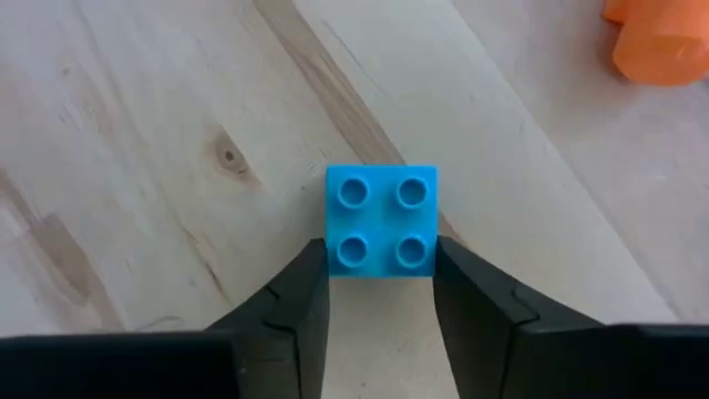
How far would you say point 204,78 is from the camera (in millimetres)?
123

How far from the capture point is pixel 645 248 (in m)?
0.12

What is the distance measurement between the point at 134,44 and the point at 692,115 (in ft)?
0.63

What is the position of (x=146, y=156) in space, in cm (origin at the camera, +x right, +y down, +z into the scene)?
(-7.1, -1.4, 12.3)

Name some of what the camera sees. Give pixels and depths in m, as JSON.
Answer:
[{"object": "table", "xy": [145, 132], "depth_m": 0.123}, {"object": "blue four-stud block", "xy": [383, 222], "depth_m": 0.100}]

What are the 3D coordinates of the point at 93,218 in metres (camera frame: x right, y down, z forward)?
(-0.089, 0.008, 0.123)

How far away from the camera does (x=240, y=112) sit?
4.83 inches

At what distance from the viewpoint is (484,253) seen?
12.0 cm

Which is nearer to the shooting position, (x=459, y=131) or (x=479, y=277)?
(x=479, y=277)

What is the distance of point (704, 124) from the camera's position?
11.9cm

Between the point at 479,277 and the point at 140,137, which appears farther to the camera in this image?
the point at 140,137

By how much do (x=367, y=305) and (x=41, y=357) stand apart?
0.311ft

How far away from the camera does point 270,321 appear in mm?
60

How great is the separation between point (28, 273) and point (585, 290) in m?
0.19

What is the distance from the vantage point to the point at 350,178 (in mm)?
99

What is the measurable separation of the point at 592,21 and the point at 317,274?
0.407 feet

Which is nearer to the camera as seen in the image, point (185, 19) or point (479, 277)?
point (479, 277)

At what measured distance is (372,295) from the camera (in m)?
0.12
